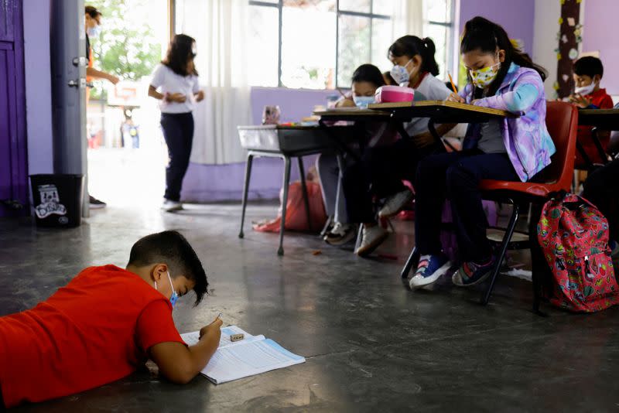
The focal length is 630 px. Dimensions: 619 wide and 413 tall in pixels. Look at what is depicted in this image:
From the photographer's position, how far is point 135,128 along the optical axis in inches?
597

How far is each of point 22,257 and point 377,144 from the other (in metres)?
1.82

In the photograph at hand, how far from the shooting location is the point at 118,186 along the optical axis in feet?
22.4

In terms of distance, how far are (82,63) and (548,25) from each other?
5112 mm

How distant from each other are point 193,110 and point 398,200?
276 cm

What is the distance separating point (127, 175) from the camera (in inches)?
323

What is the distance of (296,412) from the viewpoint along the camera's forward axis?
136 cm

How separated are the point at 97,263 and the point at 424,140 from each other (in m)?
1.62

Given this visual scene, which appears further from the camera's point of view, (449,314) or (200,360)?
(449,314)

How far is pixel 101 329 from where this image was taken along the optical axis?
1.37m

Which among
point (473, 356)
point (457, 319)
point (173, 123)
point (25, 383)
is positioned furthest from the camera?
point (173, 123)

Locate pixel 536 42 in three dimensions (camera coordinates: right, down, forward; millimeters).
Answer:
(2592, -1877, 7238)

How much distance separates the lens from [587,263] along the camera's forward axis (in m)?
2.16

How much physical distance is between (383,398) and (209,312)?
2.79 ft

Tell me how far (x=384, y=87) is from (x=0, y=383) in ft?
5.65

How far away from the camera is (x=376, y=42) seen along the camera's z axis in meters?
6.44

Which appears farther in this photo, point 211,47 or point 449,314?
point 211,47

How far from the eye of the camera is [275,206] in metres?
5.32

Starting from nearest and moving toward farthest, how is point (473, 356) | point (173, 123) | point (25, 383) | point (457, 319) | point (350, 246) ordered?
point (25, 383) < point (473, 356) < point (457, 319) < point (350, 246) < point (173, 123)

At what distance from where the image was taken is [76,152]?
14.5 ft

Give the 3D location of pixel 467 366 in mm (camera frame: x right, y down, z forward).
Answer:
(411, 417, 1646)

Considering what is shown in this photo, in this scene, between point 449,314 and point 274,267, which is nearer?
point 449,314

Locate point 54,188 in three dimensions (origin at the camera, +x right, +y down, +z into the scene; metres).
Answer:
(-1.59, -0.11, 3.96)
